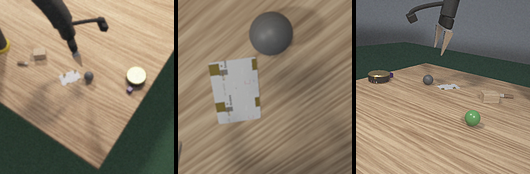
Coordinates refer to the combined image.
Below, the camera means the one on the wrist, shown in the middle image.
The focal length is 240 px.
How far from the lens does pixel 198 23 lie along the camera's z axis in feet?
0.783

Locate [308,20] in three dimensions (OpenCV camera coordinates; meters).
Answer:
(0.046, -0.071, 0.261)

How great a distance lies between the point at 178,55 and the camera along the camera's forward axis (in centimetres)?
25.1

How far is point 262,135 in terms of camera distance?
0.331m

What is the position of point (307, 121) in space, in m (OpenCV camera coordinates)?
(0.055, 0.045, 0.333)

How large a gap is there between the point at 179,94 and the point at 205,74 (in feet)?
0.131

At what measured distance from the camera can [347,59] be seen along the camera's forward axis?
0.971 feet

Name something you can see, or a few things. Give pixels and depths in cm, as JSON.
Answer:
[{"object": "ball", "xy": [271, 33], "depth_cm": 21.6}, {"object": "card", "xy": [236, 89], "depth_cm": 28.6}]

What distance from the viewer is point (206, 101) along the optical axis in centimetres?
28.7

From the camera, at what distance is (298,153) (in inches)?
14.21

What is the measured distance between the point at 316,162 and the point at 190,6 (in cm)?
28.4

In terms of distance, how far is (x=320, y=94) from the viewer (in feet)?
1.030

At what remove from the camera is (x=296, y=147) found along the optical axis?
0.354 metres
